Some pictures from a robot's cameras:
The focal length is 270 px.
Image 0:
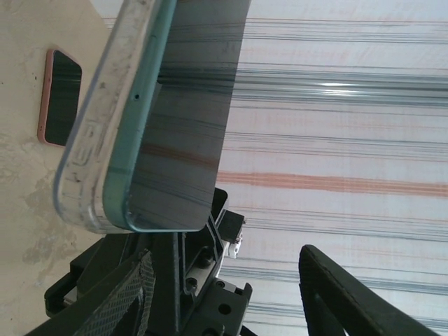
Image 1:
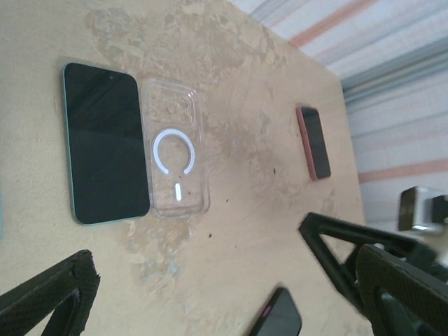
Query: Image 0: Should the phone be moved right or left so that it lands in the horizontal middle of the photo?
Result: right
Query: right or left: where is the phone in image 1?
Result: left
